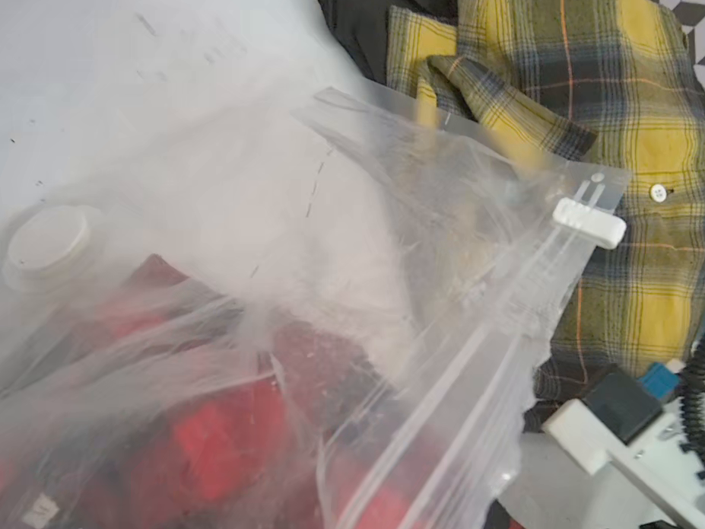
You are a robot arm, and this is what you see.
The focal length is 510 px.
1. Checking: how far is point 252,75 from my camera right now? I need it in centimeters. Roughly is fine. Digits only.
38
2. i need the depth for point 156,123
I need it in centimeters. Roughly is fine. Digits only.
32
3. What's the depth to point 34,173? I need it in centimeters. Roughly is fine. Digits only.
28
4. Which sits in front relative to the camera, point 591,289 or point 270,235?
point 270,235
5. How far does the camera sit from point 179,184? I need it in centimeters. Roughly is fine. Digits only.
31
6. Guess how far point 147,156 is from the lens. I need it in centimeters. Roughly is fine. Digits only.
31
